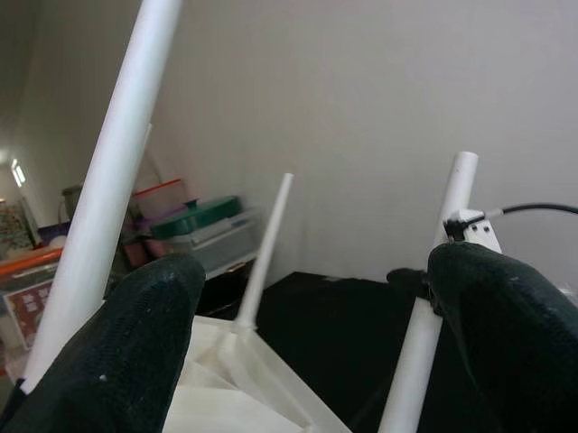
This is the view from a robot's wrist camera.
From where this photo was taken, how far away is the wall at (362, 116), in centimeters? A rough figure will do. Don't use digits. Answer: Eighty-seven centimetres
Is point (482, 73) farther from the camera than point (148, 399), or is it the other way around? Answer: Point (482, 73)
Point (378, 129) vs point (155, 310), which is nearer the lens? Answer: Point (155, 310)
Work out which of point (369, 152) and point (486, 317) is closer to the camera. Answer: Point (486, 317)
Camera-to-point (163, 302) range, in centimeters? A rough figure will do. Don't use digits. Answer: Seven centimetres
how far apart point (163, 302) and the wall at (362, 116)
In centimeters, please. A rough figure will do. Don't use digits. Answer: Eighty-six centimetres
